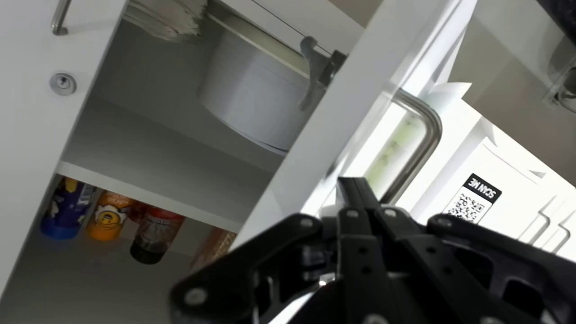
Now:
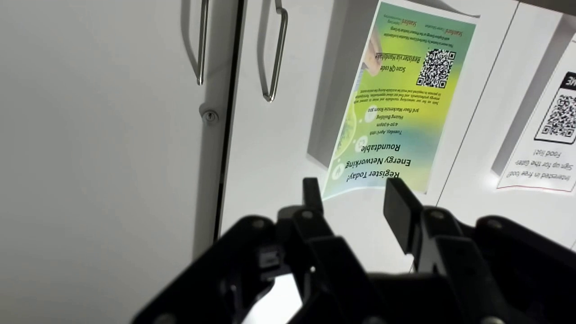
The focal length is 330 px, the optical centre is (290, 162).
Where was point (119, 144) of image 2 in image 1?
out of view
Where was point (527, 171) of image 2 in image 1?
hidden
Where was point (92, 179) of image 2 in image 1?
out of view
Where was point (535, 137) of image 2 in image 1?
hidden
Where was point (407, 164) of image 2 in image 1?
hidden
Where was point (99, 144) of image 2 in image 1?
out of view
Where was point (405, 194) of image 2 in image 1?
on the gripper
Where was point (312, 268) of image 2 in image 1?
on the gripper
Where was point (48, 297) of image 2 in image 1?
out of view
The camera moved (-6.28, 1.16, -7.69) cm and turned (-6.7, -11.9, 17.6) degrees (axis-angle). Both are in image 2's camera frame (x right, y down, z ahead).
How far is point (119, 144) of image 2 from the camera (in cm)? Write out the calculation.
Match in image 1: out of view, so can't triangulate
Depth by eye ≈ 45.1 cm
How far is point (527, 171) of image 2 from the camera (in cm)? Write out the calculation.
Match in image 1: hidden, so can't triangulate
Depth by eye ≈ 59.5 cm
